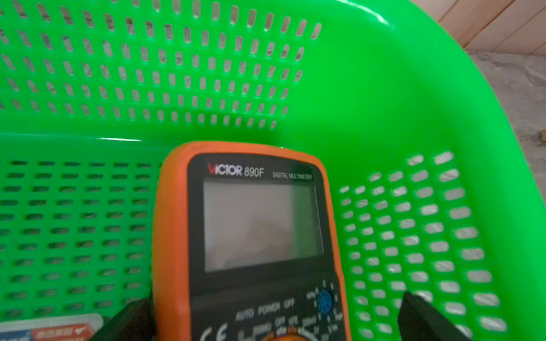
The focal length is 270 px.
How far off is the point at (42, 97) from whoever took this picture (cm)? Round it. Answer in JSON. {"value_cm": 12}
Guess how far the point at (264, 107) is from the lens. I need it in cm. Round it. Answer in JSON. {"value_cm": 15}
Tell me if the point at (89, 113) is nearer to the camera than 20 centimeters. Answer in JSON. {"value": true}
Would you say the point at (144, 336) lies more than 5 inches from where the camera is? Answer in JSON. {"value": false}
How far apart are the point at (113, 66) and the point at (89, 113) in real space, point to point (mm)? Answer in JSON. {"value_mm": 34}
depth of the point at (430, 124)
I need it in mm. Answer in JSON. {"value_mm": 113}
